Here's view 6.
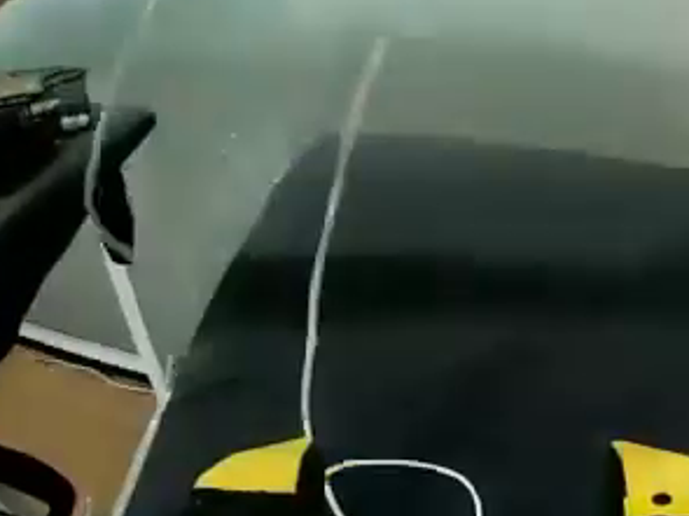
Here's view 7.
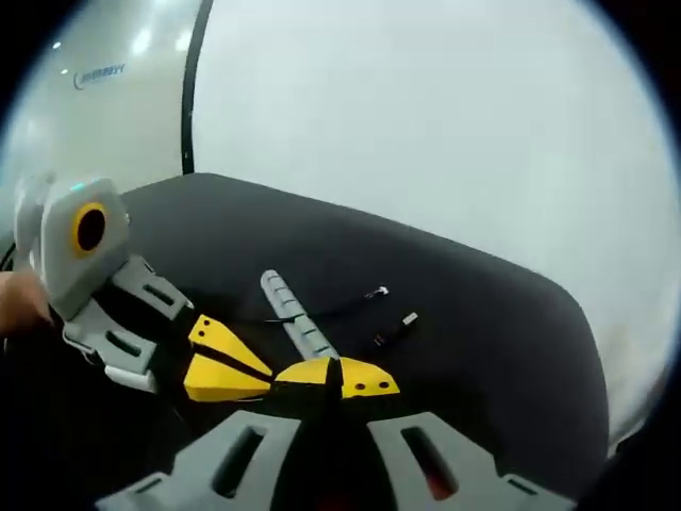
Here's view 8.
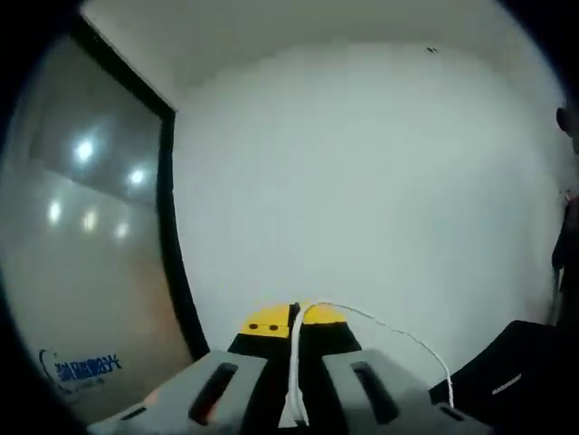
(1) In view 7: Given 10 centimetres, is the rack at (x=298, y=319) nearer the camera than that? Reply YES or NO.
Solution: NO
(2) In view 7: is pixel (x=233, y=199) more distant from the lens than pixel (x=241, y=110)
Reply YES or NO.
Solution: NO
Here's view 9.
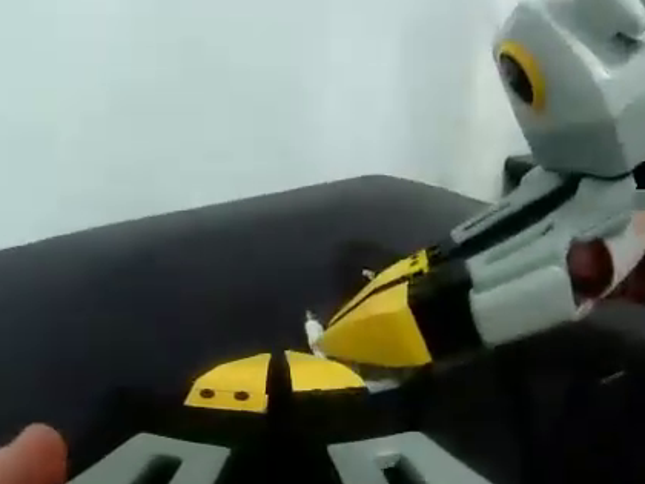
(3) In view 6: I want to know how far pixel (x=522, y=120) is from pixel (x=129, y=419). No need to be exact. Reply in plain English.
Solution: About 121 centimetres, straight-line.
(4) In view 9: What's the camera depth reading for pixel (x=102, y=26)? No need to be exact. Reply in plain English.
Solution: 19 centimetres from the camera.
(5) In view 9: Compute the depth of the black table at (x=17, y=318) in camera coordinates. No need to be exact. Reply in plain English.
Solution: It's about 12 centimetres away.
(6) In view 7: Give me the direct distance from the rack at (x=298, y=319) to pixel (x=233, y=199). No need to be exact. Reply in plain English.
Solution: About 36 centimetres, straight-line.
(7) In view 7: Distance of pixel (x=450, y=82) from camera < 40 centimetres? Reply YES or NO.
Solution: YES
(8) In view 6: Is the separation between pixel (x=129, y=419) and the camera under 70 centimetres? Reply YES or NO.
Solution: NO
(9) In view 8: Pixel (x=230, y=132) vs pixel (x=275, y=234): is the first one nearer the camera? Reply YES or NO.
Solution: NO
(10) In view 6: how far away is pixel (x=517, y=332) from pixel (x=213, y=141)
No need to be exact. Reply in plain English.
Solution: Roughly 66 centimetres.
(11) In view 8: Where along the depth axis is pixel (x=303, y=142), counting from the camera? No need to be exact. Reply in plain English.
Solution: Close to 61 centimetres.
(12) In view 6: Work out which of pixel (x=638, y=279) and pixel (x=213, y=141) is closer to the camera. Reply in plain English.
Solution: The nearer one is pixel (x=638, y=279).
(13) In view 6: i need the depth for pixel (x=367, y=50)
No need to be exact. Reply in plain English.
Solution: I'd estimate 71 centimetres.
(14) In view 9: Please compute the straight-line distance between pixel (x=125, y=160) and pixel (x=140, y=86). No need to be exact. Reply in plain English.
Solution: About 7 centimetres apart.
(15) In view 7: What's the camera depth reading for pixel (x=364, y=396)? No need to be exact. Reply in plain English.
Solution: Close to 7 centimetres.
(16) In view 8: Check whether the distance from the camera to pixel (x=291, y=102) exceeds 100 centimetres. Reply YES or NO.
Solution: NO
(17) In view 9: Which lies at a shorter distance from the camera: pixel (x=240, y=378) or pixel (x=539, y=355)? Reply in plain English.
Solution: Should be pixel (x=240, y=378).
